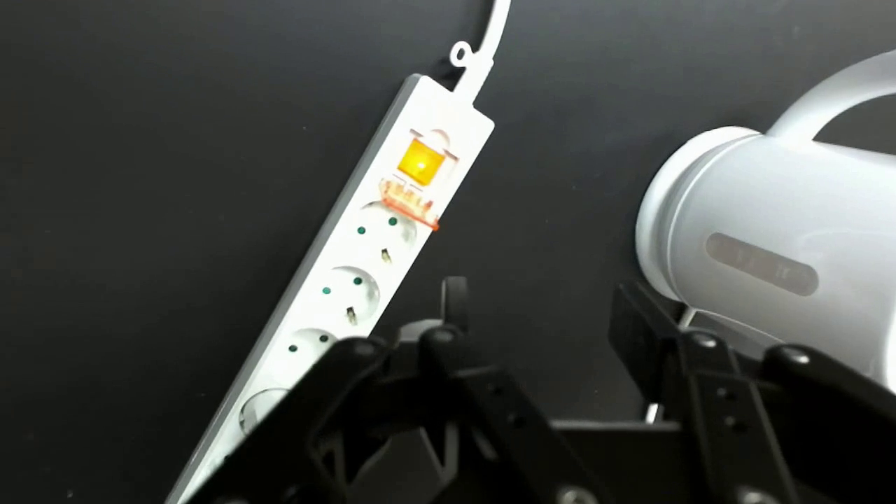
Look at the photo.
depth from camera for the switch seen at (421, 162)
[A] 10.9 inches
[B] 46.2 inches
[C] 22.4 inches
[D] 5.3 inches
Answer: [A] 10.9 inches
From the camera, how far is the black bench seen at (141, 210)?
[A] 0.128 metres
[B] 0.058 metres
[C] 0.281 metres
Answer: [C] 0.281 metres
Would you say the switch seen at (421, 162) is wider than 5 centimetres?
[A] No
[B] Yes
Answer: [A] No
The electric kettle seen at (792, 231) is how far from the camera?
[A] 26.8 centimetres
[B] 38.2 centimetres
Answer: [A] 26.8 centimetres
